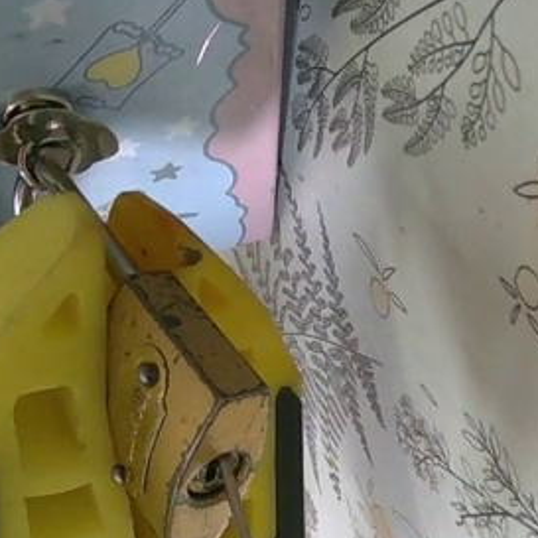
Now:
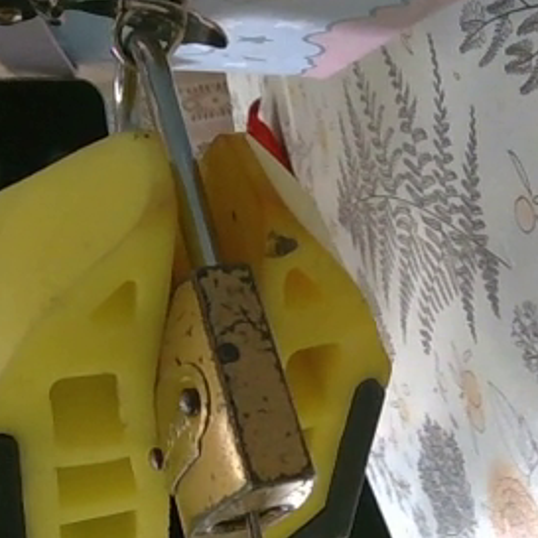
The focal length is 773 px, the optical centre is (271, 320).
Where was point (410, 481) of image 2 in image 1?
out of view
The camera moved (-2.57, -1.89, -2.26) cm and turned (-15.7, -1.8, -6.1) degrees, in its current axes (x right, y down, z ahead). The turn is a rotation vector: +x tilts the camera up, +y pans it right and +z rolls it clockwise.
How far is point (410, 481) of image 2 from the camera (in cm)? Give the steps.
In image 1: out of view, so can't triangulate
Depth by eye ≈ 30.5 cm
